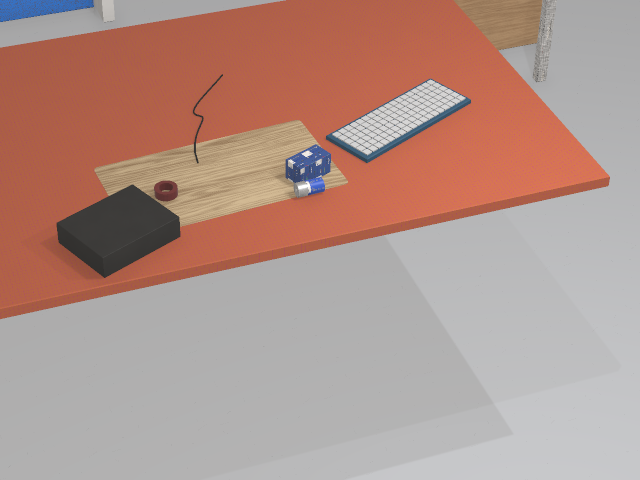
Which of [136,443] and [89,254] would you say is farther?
[136,443]

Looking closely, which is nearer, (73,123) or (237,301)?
(73,123)

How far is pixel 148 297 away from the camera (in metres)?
4.326

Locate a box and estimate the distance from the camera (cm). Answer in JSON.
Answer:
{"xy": [118, 230], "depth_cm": 297.7}

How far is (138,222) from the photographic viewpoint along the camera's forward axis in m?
2.999

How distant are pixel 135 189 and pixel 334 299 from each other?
1350 millimetres

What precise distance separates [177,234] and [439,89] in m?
0.815

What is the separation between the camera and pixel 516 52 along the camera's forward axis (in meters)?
5.462

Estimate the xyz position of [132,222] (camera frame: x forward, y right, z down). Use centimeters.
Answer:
(299.9, -38.6, -3.6)

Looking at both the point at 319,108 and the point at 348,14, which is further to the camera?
the point at 348,14

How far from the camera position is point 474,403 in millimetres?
4004

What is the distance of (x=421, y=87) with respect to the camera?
3.492 m

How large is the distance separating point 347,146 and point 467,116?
1.059 ft

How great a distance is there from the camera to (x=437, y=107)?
3.426 meters

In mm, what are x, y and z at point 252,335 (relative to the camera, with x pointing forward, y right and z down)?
(4204, -195, 275)

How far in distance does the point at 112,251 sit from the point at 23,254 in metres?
0.207

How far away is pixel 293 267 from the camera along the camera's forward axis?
4.448 metres

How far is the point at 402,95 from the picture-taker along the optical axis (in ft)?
11.360
